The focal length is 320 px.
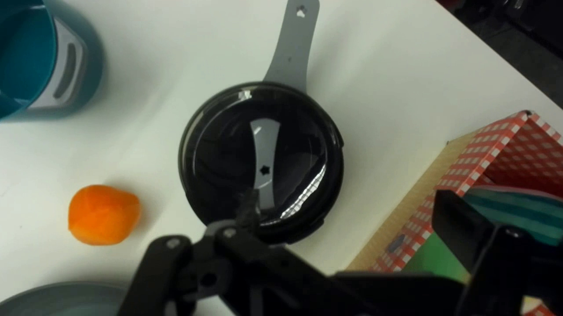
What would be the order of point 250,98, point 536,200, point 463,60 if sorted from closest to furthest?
1. point 250,98
2. point 536,200
3. point 463,60

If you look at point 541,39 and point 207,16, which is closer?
point 207,16

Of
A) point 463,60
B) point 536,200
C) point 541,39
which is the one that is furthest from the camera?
point 541,39

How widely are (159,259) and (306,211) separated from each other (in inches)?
5.71

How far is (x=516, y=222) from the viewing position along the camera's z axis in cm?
24.4

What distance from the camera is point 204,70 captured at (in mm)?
298

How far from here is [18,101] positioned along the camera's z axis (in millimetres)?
285

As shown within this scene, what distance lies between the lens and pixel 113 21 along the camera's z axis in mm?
288

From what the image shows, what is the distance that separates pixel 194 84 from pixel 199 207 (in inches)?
5.09

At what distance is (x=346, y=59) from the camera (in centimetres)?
30.8

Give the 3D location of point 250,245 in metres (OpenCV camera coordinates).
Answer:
(-0.011, 0.029, 0.108)

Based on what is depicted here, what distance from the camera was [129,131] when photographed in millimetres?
297

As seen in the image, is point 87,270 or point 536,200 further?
point 87,270

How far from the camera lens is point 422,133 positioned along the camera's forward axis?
0.32 metres

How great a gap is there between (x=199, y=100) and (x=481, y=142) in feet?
0.78

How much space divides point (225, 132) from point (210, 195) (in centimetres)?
4.5

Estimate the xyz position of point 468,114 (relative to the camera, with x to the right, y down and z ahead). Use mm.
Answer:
(185, -45, 323)

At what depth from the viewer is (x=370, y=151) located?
31.8 cm

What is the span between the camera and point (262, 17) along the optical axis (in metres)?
0.30

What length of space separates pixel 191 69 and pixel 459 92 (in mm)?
261

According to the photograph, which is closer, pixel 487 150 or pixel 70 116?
pixel 487 150

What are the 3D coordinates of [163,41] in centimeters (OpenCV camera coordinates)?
(-10.8, -10.8, 29.3)

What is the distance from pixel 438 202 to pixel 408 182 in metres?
0.18
